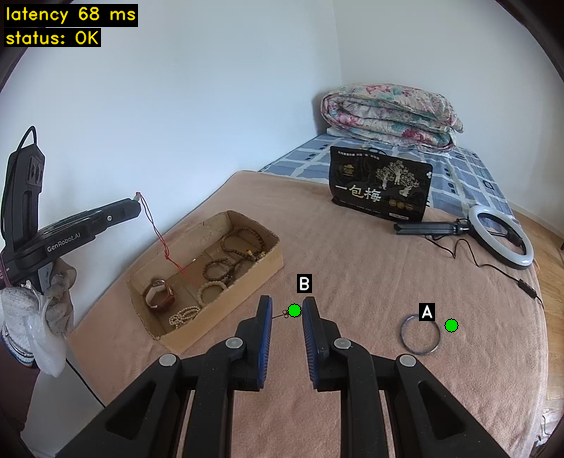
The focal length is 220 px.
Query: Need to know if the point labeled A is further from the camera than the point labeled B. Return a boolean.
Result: true
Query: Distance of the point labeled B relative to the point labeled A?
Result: Approximately 310 mm.
